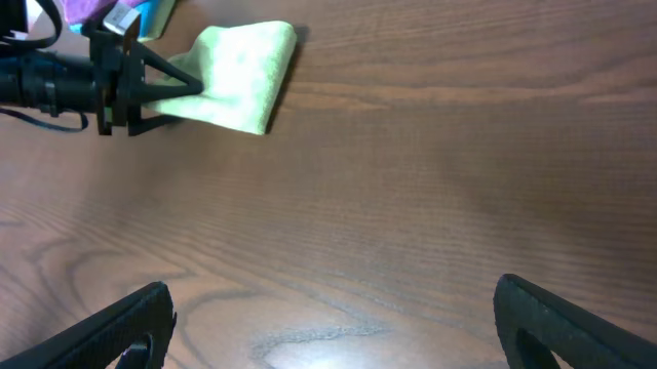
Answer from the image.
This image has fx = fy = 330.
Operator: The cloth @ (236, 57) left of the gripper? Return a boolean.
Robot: true
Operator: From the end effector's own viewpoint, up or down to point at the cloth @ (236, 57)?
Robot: Go up.
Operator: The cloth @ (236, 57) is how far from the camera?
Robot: That's 36.4 centimeters.
